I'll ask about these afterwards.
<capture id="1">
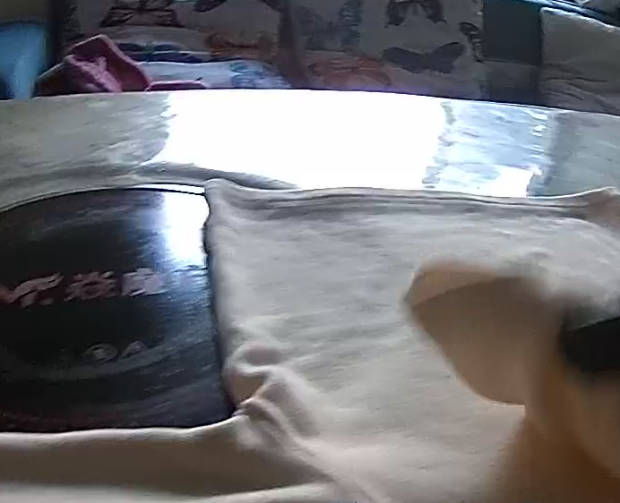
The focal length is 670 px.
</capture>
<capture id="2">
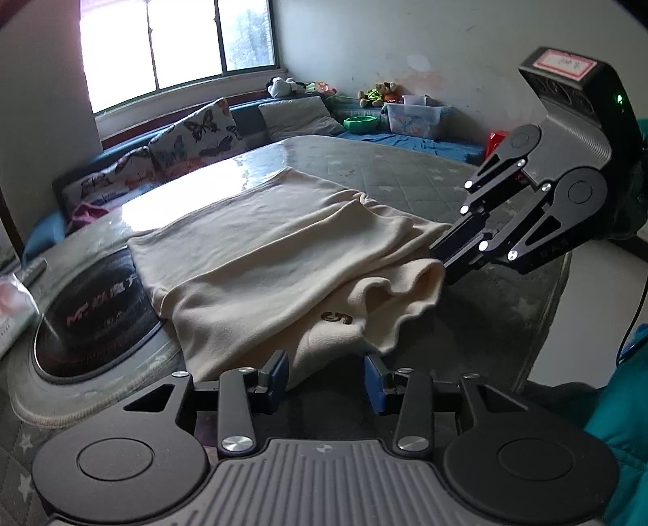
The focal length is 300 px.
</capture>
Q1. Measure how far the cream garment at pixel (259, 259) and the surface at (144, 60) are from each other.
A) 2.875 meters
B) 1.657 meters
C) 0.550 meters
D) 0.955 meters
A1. A)

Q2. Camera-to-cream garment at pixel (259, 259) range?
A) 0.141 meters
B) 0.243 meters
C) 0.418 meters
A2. B)

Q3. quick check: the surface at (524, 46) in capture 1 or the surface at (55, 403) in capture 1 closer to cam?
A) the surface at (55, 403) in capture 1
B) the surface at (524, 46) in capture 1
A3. A)

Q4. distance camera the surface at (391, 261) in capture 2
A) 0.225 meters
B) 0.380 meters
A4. A)

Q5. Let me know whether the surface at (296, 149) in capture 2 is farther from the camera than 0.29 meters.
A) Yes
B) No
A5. A)

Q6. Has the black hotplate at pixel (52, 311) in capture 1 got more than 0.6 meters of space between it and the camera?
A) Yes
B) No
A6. B)

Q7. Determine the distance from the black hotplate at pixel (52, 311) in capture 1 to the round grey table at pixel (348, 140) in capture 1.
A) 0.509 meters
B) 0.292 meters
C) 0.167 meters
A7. B)

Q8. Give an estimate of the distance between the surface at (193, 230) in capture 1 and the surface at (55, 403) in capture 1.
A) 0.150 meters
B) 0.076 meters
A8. A)

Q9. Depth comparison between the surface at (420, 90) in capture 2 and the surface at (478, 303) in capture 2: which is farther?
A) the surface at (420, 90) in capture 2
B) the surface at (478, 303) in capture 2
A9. A)

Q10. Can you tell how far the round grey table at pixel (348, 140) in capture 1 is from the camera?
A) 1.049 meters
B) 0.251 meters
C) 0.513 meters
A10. C)

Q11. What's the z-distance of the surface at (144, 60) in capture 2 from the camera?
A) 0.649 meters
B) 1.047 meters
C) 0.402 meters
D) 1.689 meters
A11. D)

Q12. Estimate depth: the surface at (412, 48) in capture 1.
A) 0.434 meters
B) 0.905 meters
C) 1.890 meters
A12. C)

